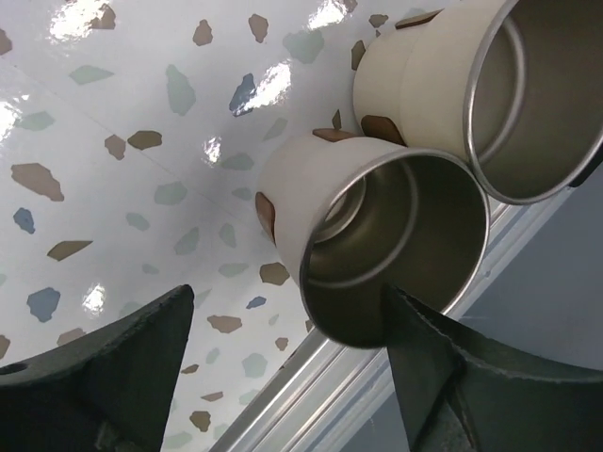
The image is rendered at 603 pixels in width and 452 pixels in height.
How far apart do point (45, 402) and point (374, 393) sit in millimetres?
257

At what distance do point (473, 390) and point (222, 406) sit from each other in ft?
0.67

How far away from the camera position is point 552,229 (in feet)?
0.93

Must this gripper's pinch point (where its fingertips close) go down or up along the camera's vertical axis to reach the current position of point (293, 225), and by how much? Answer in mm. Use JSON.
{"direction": "up", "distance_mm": 26}

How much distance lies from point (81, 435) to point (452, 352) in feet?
0.26

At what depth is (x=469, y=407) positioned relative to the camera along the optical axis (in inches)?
2.85

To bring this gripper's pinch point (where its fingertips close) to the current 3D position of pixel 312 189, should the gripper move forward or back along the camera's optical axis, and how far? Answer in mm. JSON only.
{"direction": "back", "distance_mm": 20}

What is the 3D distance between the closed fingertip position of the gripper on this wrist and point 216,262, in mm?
63

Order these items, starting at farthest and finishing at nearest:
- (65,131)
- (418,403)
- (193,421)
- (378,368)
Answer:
(378,368) > (193,421) > (65,131) > (418,403)

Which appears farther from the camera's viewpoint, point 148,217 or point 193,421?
point 193,421

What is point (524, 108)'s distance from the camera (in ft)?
0.56

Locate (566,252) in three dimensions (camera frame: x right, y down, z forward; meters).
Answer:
(0.215, 0.020, 0.301)

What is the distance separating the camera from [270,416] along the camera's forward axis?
9.86 inches

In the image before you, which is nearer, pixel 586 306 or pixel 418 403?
pixel 418 403

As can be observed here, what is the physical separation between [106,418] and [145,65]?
0.432ft

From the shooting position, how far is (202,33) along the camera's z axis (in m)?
0.15

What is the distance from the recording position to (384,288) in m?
0.14

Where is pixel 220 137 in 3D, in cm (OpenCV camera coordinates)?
(-4.1, -4.3, 17.2)

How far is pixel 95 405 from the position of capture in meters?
0.08

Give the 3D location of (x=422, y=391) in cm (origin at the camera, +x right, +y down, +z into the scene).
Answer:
(3.1, 4.4, 10.0)

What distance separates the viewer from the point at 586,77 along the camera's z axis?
14.6 centimetres

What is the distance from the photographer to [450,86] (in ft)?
0.39

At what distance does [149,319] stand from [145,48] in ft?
0.36

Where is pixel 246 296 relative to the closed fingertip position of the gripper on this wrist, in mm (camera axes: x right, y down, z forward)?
(-27, 14, 62)

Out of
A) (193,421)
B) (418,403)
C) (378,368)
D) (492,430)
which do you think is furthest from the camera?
(378,368)

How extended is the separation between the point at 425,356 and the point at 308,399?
18.4 centimetres
